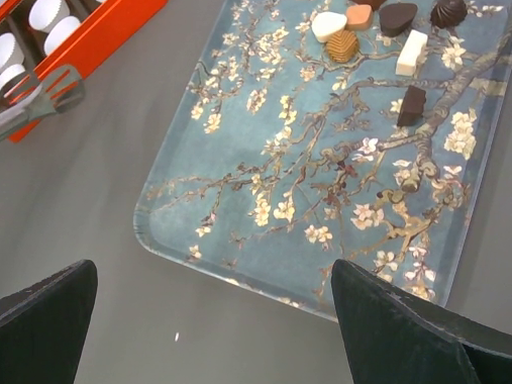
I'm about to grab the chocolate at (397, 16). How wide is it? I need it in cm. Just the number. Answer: 2.9
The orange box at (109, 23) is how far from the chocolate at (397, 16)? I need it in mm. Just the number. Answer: 364
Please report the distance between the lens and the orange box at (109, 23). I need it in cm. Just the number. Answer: 53.3
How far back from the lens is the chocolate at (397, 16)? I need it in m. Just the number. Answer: 0.373
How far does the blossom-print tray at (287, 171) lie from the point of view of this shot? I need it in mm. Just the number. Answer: 387
